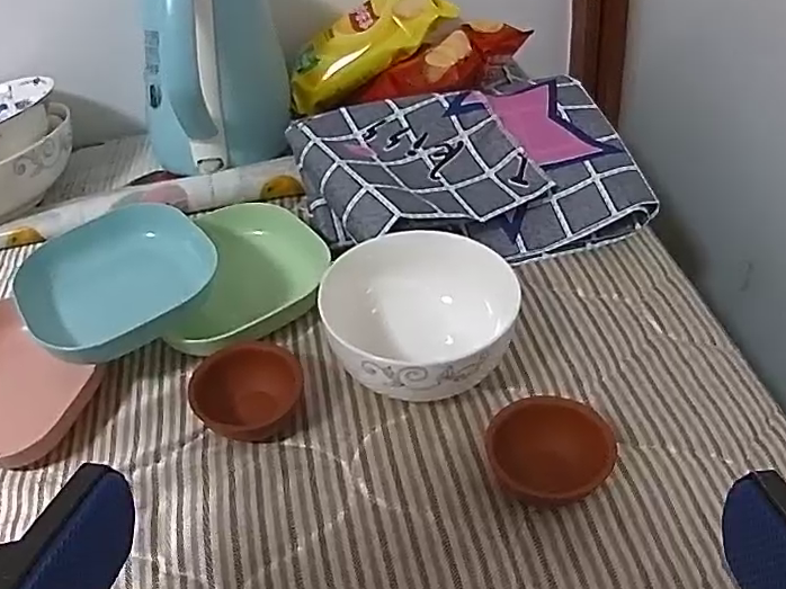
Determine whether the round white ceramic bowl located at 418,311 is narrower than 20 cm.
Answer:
yes
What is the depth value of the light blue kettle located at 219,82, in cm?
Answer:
56.8
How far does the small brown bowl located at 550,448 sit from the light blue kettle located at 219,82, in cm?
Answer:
41.0
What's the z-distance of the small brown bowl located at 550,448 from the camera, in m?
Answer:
0.379
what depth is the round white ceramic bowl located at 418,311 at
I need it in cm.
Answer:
45.8
